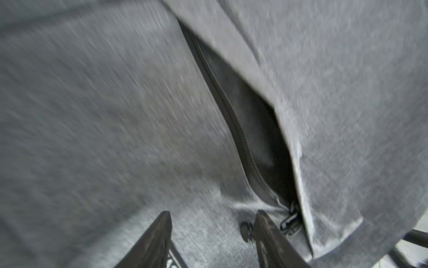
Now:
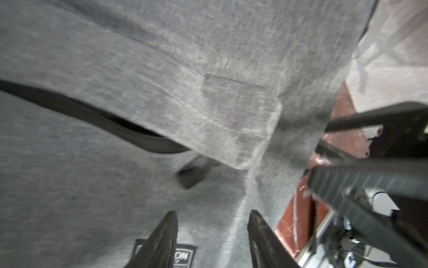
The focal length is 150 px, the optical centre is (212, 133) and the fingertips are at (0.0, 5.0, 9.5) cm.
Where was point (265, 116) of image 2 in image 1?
[344, 219]
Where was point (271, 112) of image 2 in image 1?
[352, 220]
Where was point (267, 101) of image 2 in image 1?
[350, 209]
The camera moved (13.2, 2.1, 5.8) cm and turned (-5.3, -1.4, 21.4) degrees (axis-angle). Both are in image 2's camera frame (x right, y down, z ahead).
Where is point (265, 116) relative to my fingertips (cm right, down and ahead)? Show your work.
Same point in image 1: (344, 219)
Lens distortion: small
Without the rotation = (344, 219) rotated by (5.3, 1.4, -21.4) degrees = (366, 150)
Disparity in x = 366 - 265 = 101 px
Pixels from centre = 366 - 212 = 154 px
Depth = (focal length · move right - pixels from centre · move ahead) / disparity = (150 · 13.2 - 154 · 5.8) / 101 = (1980 - 893.2) / 101 = 1086.8 / 101 = 10.8 cm
Right of the camera = (x - centre x) · depth / focal length = (265 - 212) · 10.8 / 150 = 3.8 cm
Down from the camera = (y - centre y) · depth / focal length = (116 - 133) · 10.8 / 150 = -1.2 cm
From the fingertips = (right, down, depth) - fingertips = (3.8, -1.2, 10.8) - (0.0, 5.0, 9.5) = (3.8, -6.2, 1.3) cm
Between the fingers? no
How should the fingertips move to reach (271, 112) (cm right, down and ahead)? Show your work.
Same point in image 1: (352, 220)
Lens distortion: small
Without the rotation = (352, 220) rotated by (5.3, 1.4, -21.4) degrees = (374, 148)
Disparity in x = 374 - 271 = 103 px
Pixels from centre = 374 - 212 = 162 px
Depth = (focal length · move right - pixels from centre · move ahead) / disparity = (150 · 13.2 - 162 · 5.8) / 103 = (1980 - 939.6) / 103 = 1040.4 / 103 = 10.1 cm
Right of the camera = (x - centre x) · depth / focal length = (271 - 212) · 10.1 / 150 = 4.0 cm
Down from the camera = (y - centre y) · depth / focal length = (112 - 133) · 10.1 / 150 = -1.4 cm
From the fingertips = (right, down, depth) - fingertips = (4.0, -1.4, 10.1) - (0.0, 5.0, 9.5) = (4.0, -6.4, 0.6) cm
Between the fingers? no
